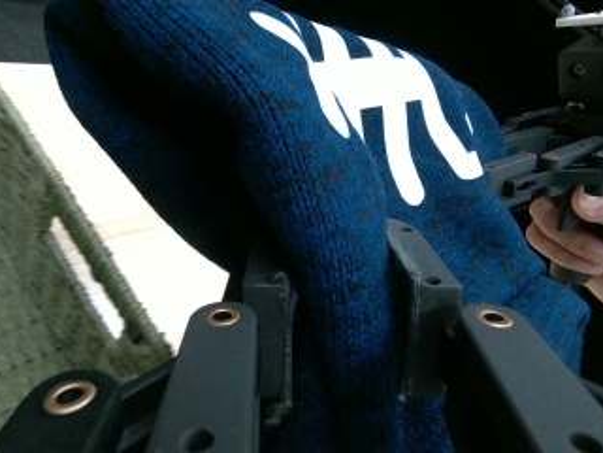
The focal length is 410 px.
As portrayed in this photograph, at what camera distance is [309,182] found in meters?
0.077

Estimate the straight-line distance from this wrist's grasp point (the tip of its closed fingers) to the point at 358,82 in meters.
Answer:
0.058

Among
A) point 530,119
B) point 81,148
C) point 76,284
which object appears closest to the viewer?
point 76,284

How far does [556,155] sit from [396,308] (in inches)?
6.45

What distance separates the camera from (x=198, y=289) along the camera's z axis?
354mm

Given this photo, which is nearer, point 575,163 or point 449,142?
point 449,142

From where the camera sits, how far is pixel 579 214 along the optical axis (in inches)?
8.70

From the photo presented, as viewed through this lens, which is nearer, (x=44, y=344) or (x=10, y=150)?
(x=10, y=150)

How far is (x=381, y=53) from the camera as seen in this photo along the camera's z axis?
0.154 m

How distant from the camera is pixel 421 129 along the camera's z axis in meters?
0.162

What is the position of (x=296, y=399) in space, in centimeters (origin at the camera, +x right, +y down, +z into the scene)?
(-0.1, 3.5, 8.3)

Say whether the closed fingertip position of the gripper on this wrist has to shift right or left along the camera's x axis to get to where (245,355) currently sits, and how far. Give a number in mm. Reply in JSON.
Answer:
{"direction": "left", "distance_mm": 17}

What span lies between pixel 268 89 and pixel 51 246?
21.0 cm

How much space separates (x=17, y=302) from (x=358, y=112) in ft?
0.855

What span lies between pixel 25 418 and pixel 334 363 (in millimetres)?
50

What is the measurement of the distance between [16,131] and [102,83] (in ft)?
0.561

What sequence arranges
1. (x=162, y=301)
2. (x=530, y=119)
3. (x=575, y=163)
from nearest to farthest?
(x=575, y=163)
(x=530, y=119)
(x=162, y=301)

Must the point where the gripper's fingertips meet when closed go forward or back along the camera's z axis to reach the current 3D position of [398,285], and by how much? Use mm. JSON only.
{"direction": "back", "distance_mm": 30}

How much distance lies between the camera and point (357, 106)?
0.133 metres

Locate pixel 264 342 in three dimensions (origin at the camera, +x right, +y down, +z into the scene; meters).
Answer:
(-0.007, 0.022, 0.076)

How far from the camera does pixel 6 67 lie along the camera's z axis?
1.326 ft

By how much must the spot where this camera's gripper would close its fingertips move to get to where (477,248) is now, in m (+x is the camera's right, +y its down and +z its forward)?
(0.063, 0.003, 0.056)

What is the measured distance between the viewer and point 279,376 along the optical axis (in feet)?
0.252

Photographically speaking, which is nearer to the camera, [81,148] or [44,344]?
[44,344]

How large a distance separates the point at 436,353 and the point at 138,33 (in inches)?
3.20

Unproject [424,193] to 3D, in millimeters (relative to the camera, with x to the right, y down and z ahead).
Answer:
(47, -13, 157)

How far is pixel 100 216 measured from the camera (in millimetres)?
349
